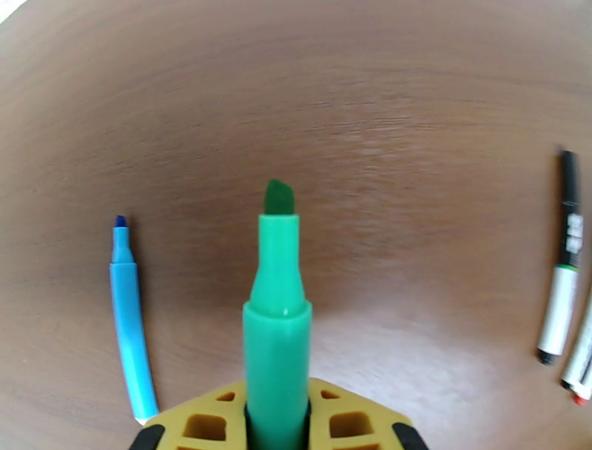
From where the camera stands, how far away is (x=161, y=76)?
0.163 m

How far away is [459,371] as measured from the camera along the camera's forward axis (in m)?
0.146

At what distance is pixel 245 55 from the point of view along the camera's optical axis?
0.524ft

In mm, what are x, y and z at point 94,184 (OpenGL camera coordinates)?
(-115, 31, -164)

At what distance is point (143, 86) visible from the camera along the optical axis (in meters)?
0.164

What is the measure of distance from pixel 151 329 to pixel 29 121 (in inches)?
7.69

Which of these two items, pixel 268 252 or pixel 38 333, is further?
pixel 38 333

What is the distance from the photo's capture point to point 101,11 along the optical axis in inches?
6.75

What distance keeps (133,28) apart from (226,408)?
0.778 ft

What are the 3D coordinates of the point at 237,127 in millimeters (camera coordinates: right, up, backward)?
(-23, 57, -158)

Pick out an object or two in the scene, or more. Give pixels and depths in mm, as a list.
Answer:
- green pen (277,310): 60 mm
- blue pen (129,317): 147 mm

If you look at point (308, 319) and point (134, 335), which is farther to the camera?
point (134, 335)

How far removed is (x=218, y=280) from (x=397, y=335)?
0.098 meters

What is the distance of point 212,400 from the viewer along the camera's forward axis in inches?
2.77

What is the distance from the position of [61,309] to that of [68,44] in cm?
21.4

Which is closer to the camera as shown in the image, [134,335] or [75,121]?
[134,335]

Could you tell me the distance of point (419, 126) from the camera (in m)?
0.152

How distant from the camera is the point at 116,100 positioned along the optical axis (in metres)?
0.165
